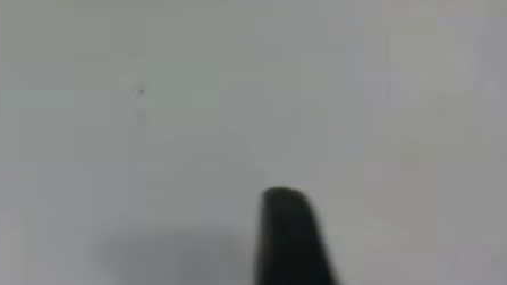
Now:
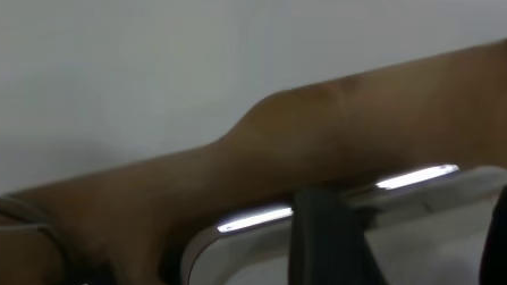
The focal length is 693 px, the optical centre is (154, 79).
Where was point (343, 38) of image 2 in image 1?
out of view
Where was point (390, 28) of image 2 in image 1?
out of view
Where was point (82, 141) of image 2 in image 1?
out of view
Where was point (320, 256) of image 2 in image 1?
on the gripper
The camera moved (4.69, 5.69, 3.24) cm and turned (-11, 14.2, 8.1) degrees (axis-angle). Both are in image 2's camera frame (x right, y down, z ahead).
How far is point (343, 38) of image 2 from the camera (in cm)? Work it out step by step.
In image 1: out of view, so can't triangulate
Estimated depth ≈ 50.0 cm
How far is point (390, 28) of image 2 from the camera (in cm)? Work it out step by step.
In image 1: out of view, so can't triangulate
Estimated depth ≈ 50.3 cm
